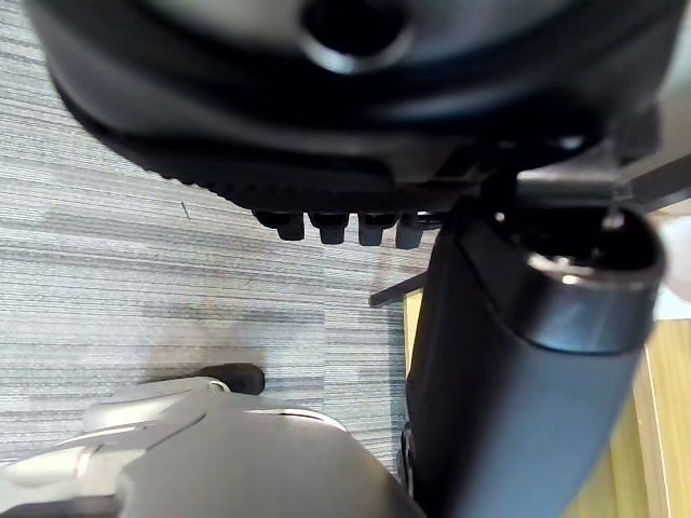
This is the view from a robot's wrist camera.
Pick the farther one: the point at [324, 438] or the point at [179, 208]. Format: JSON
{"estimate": "point at [179, 208]"}
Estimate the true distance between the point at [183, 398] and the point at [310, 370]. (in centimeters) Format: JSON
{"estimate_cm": 34.2}
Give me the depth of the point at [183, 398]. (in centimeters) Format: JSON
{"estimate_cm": 24.0}
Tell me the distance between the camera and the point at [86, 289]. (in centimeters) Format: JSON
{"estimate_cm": 46.7}
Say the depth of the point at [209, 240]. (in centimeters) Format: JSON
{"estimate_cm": 54.1}
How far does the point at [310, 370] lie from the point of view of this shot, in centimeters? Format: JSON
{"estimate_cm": 57.1}
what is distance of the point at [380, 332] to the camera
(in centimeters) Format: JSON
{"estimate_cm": 63.5}
